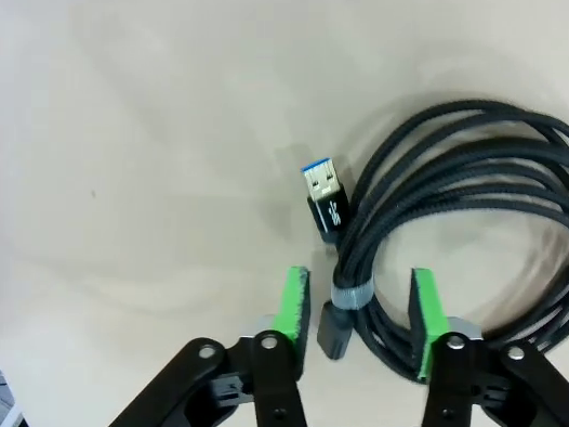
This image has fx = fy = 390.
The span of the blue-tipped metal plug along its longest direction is 3.1 centimetres.
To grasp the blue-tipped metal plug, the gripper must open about 1.5 centimetres.
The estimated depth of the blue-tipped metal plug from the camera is 14.9 centimetres.
